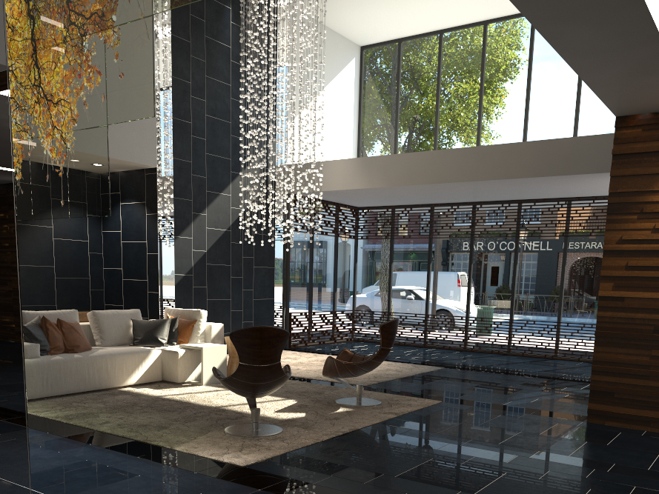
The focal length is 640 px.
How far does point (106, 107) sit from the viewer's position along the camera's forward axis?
14.4 feet

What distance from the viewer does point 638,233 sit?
586 cm

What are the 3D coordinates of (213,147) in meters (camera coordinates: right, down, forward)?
(-1.80, -1.50, 10.54)

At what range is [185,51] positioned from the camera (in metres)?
10.2

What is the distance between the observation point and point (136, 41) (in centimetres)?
424

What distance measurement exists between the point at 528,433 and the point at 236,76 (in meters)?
7.76

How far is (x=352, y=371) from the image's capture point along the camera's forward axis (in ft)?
21.2

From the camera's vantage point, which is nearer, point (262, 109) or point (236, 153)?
point (262, 109)

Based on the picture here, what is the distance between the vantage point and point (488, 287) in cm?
1209

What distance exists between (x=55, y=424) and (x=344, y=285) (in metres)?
8.64

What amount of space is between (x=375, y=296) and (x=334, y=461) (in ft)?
30.1

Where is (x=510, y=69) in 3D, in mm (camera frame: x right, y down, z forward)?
(3202, -3040, 12210)

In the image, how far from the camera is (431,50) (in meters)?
13.1

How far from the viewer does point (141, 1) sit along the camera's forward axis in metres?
4.22

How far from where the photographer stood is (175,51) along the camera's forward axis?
9996 mm

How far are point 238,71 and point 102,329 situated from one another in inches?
205

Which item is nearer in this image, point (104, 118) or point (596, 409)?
point (104, 118)

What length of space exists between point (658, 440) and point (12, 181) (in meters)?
5.19

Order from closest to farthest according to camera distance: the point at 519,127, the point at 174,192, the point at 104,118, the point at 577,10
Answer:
1. the point at 577,10
2. the point at 104,118
3. the point at 174,192
4. the point at 519,127

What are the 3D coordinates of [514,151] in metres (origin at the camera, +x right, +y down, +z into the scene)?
(2.64, -1.32, 9.63)

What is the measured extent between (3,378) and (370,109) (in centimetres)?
1145

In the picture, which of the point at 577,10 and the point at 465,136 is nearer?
the point at 577,10

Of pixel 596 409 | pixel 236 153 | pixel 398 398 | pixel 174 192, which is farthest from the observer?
pixel 236 153
